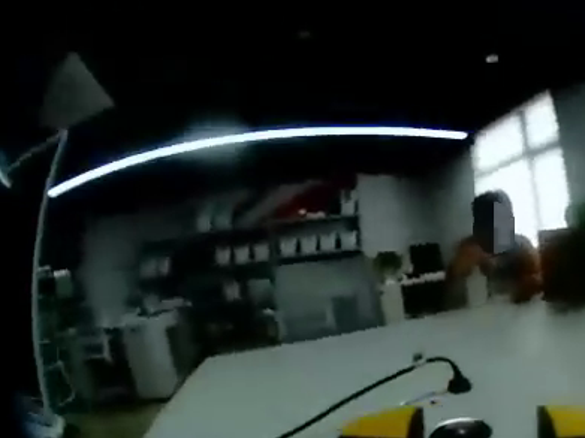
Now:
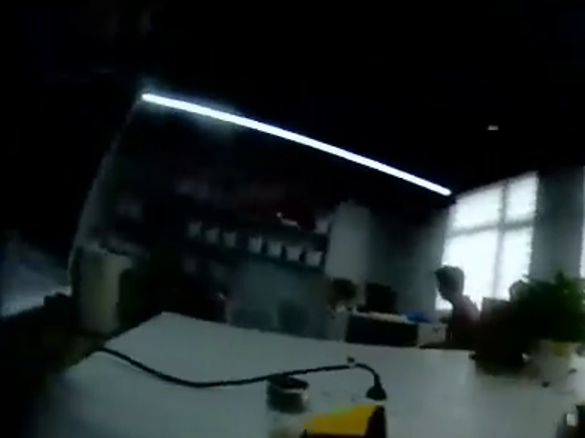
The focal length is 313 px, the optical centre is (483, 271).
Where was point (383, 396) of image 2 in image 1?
[467, 386]
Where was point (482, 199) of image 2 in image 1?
[501, 132]
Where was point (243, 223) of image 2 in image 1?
[270, 231]
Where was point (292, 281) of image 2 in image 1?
[335, 271]
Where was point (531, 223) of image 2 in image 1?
[558, 143]
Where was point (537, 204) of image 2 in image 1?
[559, 122]
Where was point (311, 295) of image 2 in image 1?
[358, 278]
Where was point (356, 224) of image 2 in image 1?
[382, 194]
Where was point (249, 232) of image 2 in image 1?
[278, 238]
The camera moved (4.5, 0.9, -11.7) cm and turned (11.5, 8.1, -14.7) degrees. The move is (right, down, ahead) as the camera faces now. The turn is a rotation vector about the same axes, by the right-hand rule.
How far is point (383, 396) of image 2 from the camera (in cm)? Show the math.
Match in image 1: (467, 386)
Lens distortion: too large to triangulate
Estimated depth ~ 52.2 cm
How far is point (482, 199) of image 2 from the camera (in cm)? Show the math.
Match in image 1: (501, 132)
Lens distortion: too large to triangulate
Estimated depth ~ 450.9 cm
